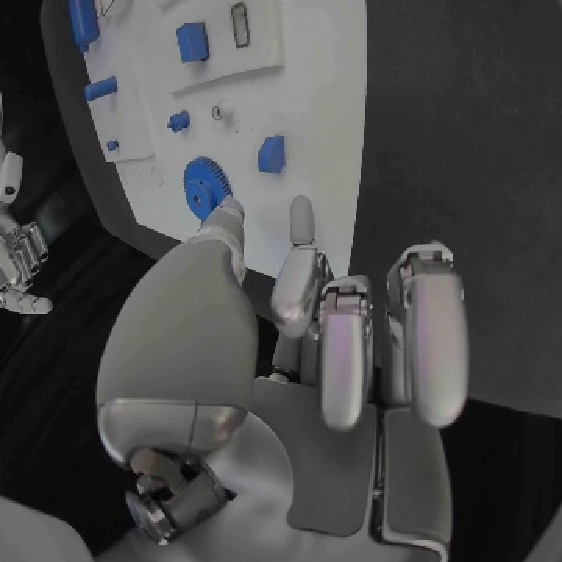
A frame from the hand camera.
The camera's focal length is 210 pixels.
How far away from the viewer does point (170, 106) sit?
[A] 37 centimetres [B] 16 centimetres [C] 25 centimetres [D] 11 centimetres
[B] 16 centimetres
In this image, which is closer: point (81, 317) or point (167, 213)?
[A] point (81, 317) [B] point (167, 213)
[B] point (167, 213)
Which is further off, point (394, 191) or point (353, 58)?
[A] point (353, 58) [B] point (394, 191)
[B] point (394, 191)
